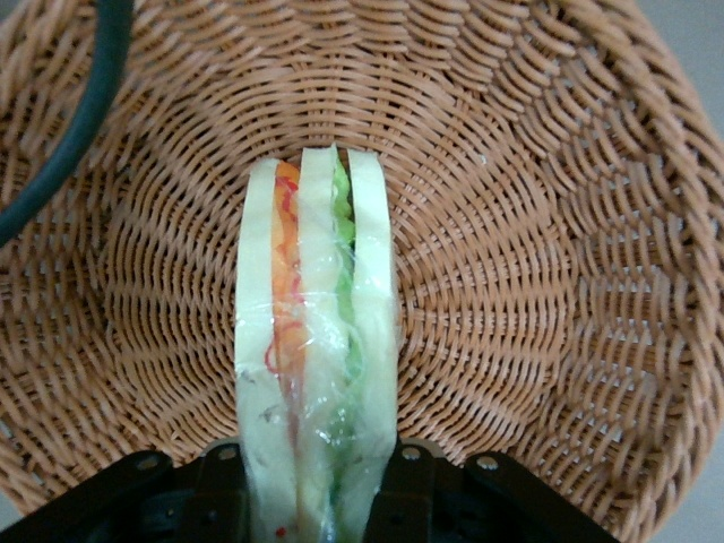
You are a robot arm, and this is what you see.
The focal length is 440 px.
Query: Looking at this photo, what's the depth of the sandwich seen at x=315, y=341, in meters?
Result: ~0.119 m
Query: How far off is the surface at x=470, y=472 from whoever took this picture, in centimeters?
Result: ~11.0 cm
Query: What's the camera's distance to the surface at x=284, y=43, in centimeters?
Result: ~17.7 cm
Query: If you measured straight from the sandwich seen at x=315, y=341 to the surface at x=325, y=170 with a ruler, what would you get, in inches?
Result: ~2.4 in
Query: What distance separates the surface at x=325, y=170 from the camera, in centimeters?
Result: ~14.7 cm
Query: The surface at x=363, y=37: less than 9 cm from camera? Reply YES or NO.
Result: NO
